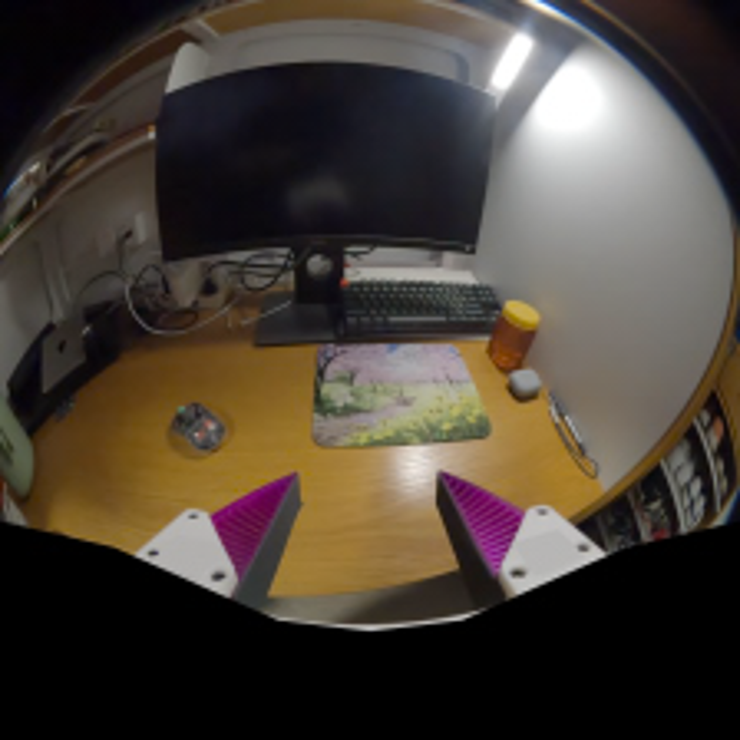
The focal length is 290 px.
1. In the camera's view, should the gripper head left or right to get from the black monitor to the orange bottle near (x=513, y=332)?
Right
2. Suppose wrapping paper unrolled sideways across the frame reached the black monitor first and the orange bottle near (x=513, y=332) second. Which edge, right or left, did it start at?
Left
